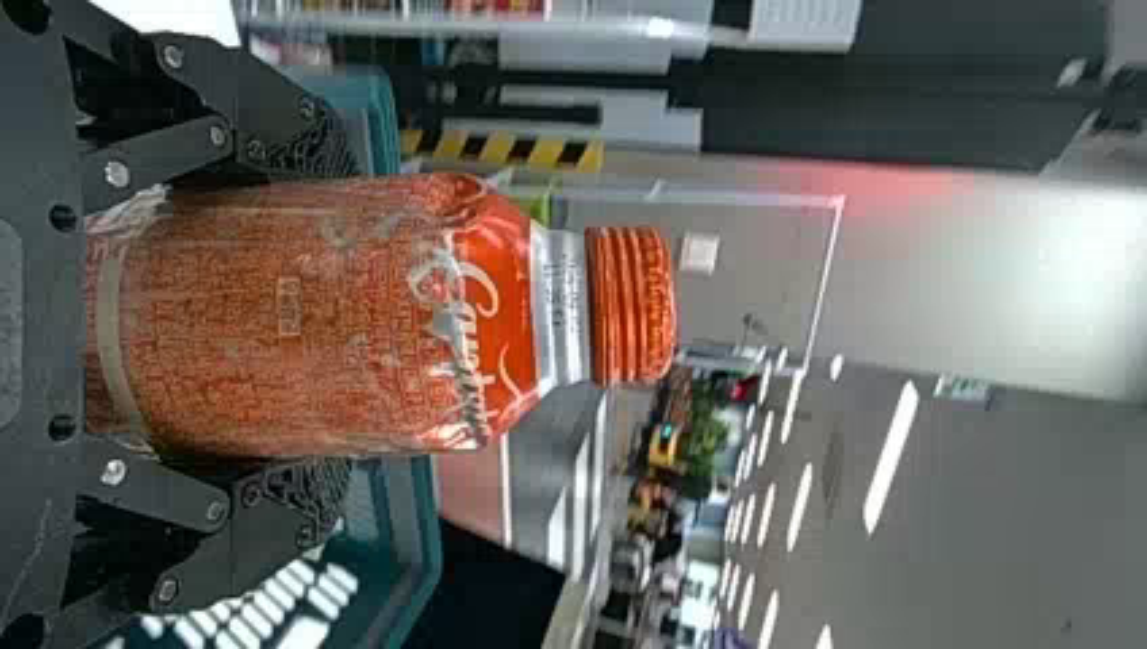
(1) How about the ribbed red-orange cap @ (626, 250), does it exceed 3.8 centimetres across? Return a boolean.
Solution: false
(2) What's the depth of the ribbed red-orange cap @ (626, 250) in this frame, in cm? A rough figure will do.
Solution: 13 centimetres, roughly.
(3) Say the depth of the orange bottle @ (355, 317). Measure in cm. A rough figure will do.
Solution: 12 centimetres from the camera.
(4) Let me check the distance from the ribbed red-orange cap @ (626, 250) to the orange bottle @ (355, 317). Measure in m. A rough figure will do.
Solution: 0.06 metres or so.
